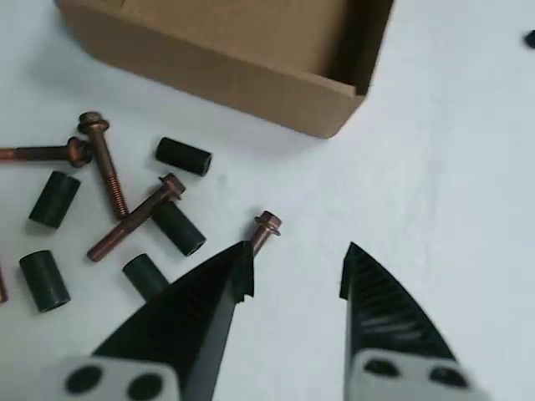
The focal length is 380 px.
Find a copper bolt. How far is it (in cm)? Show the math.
Pixel: (94, 125)
Edges: (87, 112), (124, 198)
Size in pixels = √((124 - 87)² + (198 - 112)²) = 94 px
Physical size ≈ 6.2 cm
Depth = focal length · physical size / size in pixels = 380 · 6.2 / 94 = 25.1 cm
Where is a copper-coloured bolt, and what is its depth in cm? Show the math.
Pixel: (171, 190)
Edges: (97, 261), (178, 179)
Size in pixels = √((178 - 97)² + (261 - 179)²) = 115 px
Physical size ≈ 7.0 cm
Depth = focal length · physical size / size in pixels = 380 · 7.0 / 115 = 23.1 cm
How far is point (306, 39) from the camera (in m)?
0.297
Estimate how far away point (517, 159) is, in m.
0.289
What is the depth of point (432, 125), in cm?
29.0
